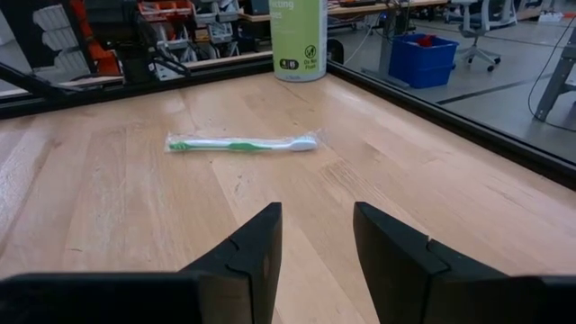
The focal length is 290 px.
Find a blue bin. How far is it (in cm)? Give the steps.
Location: (420, 64)
Endpoints: (391, 55), (452, 68)
Size in the image = √((452 - 391)² + (68 - 55)²) = 62 px
True size ≈ 55.4 cm
Distance from the camera = focal length × true size / size in the image = 290 × 55.4 / 62 = 259.1 cm
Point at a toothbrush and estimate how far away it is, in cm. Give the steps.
Location: (302, 143)
Endpoints: (169, 143), (317, 143)
Size in the image = 317 - 169 = 148 px
True size ≈ 19.1 cm
Distance from the camera = focal length × true size / size in the image = 290 × 19.1 / 148 = 37.4 cm
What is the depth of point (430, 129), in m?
0.390
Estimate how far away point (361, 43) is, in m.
3.769
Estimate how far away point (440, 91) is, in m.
2.621
